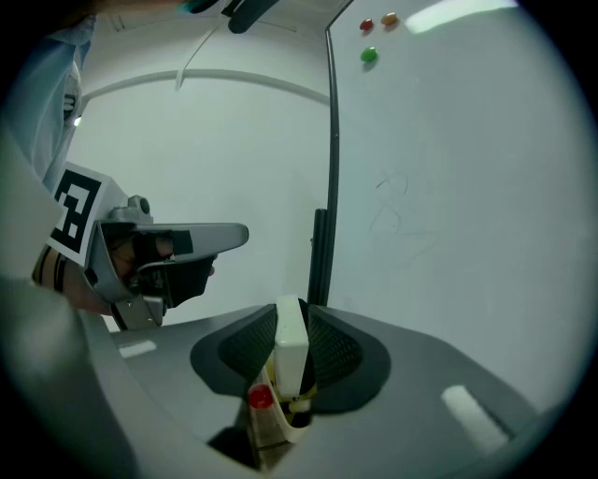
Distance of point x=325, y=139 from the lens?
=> 85.7 centimetres
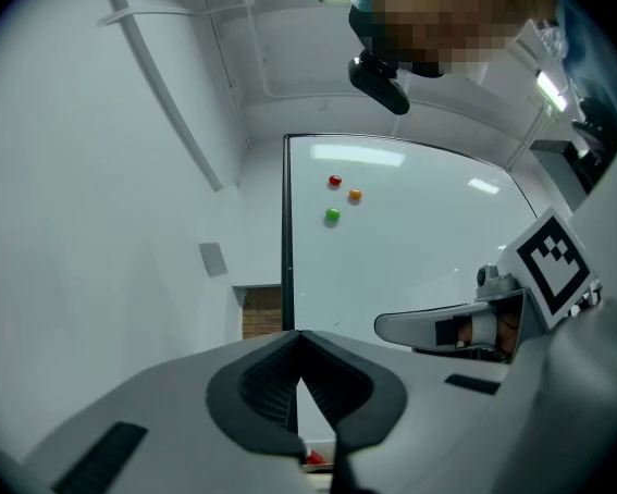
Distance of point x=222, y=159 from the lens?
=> 108.9 centimetres
